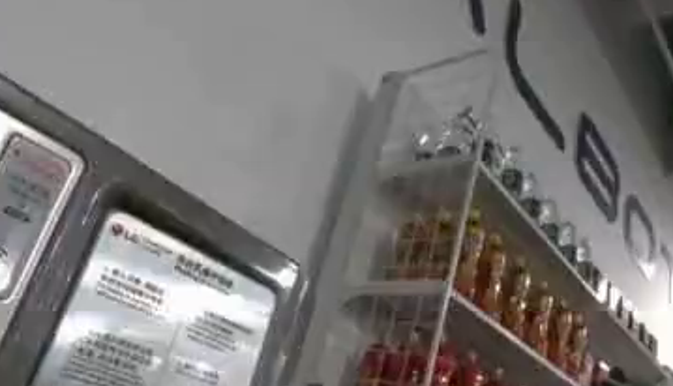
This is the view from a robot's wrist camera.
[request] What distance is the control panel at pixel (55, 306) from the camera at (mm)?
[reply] Around 270 mm.
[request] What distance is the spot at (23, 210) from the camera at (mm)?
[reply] Around 267 mm.
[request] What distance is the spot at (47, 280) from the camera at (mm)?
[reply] Around 270 mm.
